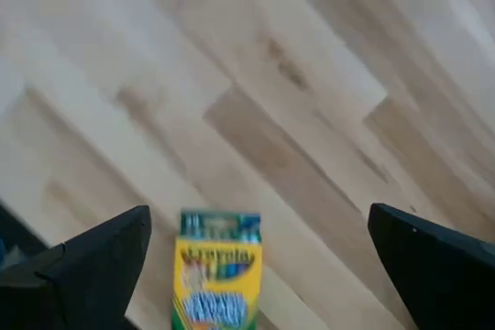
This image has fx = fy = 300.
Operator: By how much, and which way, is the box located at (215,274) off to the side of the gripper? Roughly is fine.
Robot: left by 3 centimeters
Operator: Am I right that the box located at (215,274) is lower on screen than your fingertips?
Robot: yes
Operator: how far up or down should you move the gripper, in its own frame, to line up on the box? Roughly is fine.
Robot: down by 11 centimeters
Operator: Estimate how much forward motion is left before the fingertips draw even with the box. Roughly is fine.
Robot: 10 centimeters
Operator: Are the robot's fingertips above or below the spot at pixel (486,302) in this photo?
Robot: above
